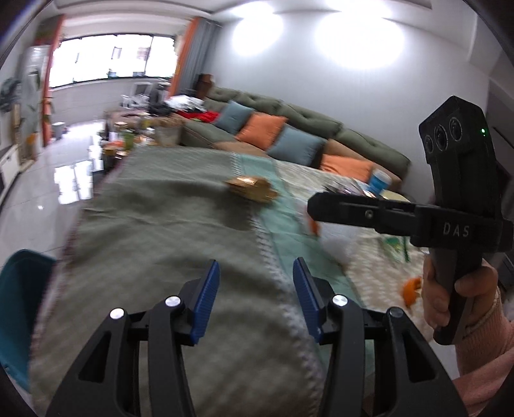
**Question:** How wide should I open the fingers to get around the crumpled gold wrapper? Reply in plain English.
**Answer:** Roughly 3.4 centimetres.

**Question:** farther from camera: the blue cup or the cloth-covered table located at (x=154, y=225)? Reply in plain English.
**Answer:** The blue cup is farther.

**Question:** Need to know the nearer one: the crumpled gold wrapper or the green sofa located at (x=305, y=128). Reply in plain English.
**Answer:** I'd say the crumpled gold wrapper.

